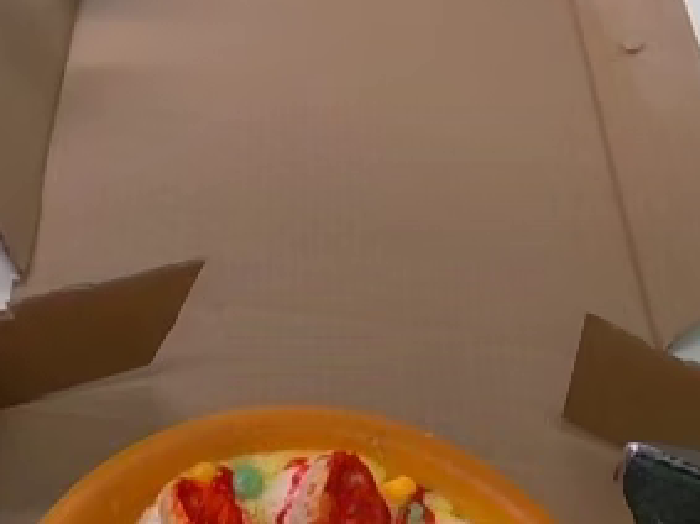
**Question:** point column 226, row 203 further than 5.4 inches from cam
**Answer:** Yes.

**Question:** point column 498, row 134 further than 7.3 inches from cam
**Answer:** Yes.

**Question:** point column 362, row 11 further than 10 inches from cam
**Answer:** Yes.

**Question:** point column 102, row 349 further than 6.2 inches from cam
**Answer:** Yes.

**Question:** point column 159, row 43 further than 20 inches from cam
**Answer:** No.

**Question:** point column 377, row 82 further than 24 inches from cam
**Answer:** No.

